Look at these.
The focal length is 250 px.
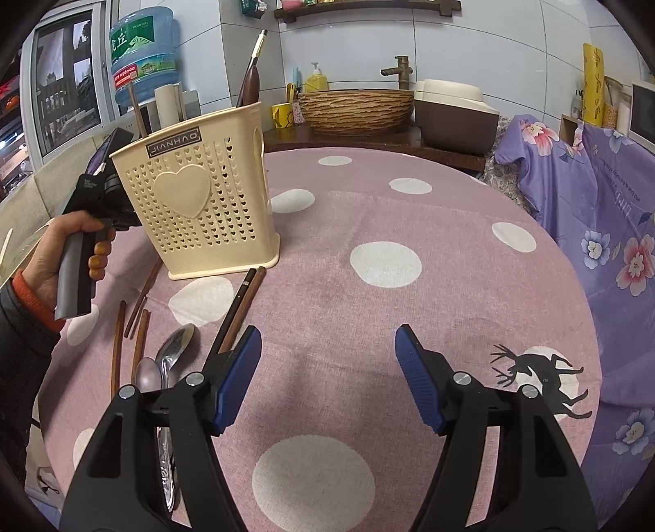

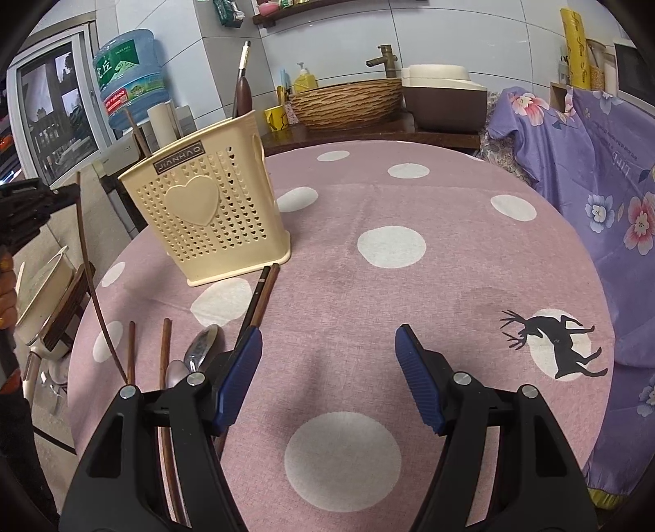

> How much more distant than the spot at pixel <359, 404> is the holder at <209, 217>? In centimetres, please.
7.3 cm
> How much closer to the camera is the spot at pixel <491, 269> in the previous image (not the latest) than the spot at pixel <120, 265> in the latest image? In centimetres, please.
14.7 cm
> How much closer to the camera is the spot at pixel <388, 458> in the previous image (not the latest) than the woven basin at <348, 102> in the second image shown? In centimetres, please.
47.6 cm
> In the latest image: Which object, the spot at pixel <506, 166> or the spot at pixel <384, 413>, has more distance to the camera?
the spot at pixel <506, 166>
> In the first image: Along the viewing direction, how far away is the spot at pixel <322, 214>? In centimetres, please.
31.8 cm
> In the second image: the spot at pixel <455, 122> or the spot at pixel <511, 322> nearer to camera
the spot at pixel <511, 322>
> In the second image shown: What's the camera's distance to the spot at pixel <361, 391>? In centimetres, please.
14.9 cm
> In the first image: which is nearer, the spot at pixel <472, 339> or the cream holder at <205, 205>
the spot at pixel <472, 339>
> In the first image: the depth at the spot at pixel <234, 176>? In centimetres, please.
18.2 cm
